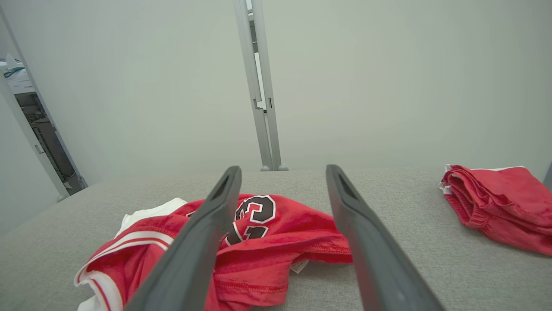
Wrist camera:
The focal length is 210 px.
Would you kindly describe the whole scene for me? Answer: Two dark gripper fingers reach over a grey surface where a crumpled red garment with white trim and black-and-white lettering or numbering lies. A neatly folded red fabric item sits on the right. Pale panels with a metallic frame between them stand behind the surface.
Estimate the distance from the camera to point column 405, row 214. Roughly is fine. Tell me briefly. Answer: Roughly 313 millimeters.
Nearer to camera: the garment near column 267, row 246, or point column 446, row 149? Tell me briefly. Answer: The garment near column 267, row 246 is in front.
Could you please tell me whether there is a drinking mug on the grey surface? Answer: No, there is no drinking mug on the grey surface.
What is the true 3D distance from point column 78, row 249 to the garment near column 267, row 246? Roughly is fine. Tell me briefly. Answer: Just about 334 millimeters.
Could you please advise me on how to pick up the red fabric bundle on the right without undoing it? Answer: Grip all of its layers together and lift it slowly, keeping it level so that it stays folded.
